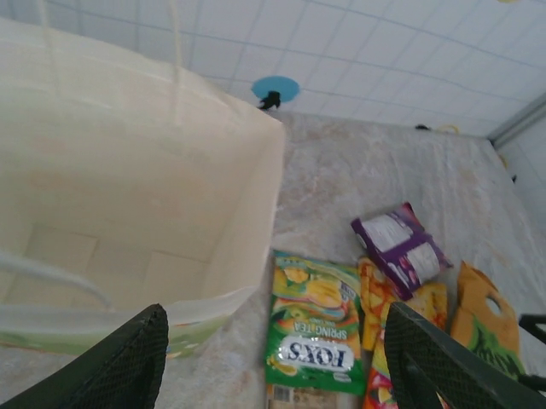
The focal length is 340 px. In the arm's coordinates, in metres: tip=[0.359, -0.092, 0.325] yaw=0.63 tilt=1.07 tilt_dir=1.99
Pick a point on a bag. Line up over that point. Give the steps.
Bag: at (141, 174)
Going straight down, the gripper lands at: (169, 387)
Offset right in the image ≈ -0.062 m
Offset up in the image ≈ 0.159 m
Image right, in the arm's axes = (cos(yaw), sin(yaw)) = (cos(0.63), sin(0.63)) = (0.808, 0.589)
Image up, in the arm's axes = (-sin(yaw), cos(yaw)) = (-0.589, 0.808)
Move = offset right × image right + offset up × image up = -0.062 × (0.808, 0.589) + 0.159 × (-0.589, 0.808) = (-0.144, 0.092) m
Target = tip + move = (0.359, -0.092) + (-0.144, 0.092) = (0.215, 0.000) m
Distance to move = √((-0.144)² + 0.092²) = 0.171 m
Already lined up (within 0.02 m)? 0.171 ≥ 0.02, so no
